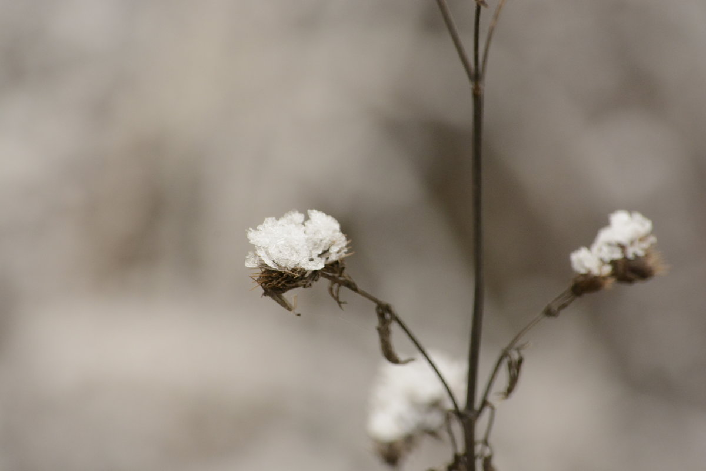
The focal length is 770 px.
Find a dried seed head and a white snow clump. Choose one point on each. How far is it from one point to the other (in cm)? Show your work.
Dried seed head: pixel (617, 254), depth ≈ 12.0 cm
White snow clump: pixel (296, 242), depth ≈ 11.0 cm
Gap in the image plane ≈ 4.9 cm
Depth gap = 12.0 - 11.0 = 1.0 cm
Total distance = √(gap in the image plane² + depth gap²) = √(4.9² + 1.0²) = 5.0 cm
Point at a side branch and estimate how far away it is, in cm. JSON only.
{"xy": [399, 322], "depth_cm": 11.7}
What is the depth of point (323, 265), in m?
0.111
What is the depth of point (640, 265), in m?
0.120
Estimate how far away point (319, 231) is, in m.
0.111
